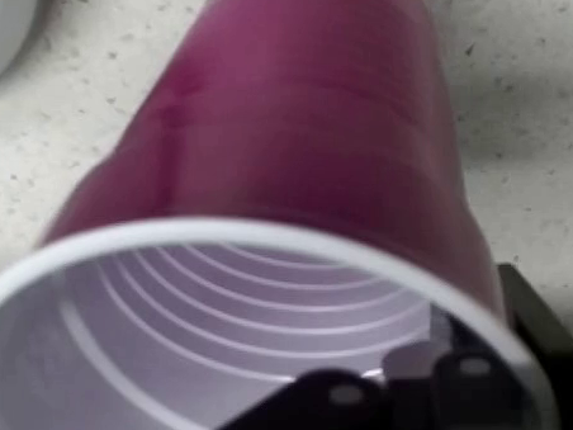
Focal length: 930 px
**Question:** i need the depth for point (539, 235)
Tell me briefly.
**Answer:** Close to 31.2 centimetres.

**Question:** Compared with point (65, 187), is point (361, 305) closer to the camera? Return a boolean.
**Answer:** True

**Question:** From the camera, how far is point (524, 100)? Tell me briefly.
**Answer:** Estimated at 26.8 centimetres.

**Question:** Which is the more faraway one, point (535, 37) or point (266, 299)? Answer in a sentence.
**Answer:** That would be point (535, 37).

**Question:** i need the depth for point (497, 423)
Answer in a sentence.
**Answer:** Point (497, 423) sits about 10.9 centimetres away.

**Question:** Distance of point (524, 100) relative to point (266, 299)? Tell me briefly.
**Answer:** Just about 11.0 centimetres.

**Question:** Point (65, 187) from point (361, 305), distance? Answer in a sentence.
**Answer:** It comes to 12.5 centimetres.

